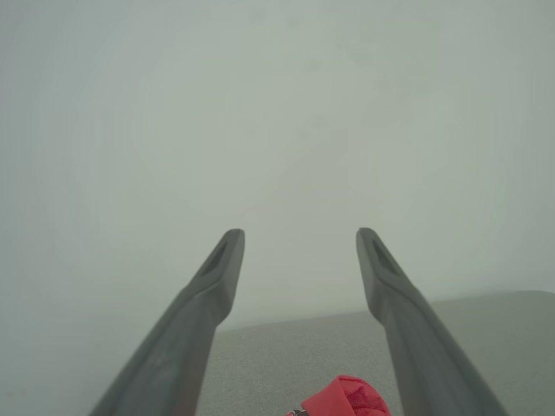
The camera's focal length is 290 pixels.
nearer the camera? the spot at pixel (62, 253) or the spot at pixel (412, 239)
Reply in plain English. It's the spot at pixel (62, 253).
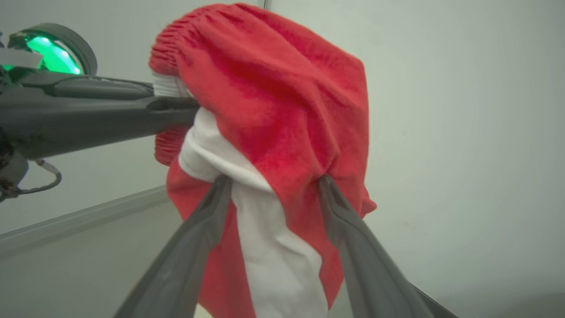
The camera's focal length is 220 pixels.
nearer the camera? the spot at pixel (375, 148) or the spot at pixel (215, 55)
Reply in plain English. It's the spot at pixel (215, 55).
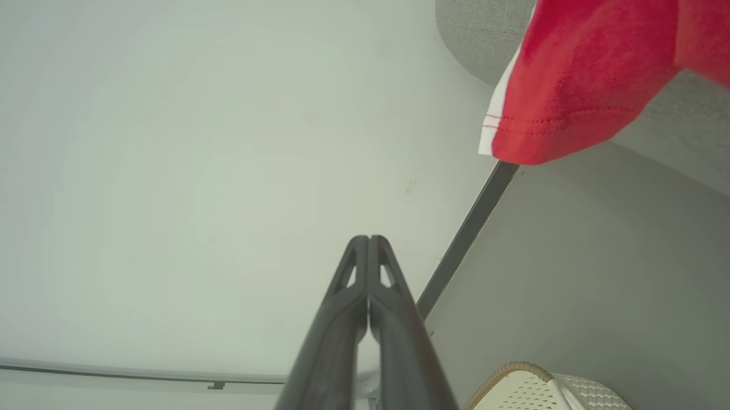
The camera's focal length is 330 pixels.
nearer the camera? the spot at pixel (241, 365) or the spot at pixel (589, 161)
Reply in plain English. It's the spot at pixel (589, 161).
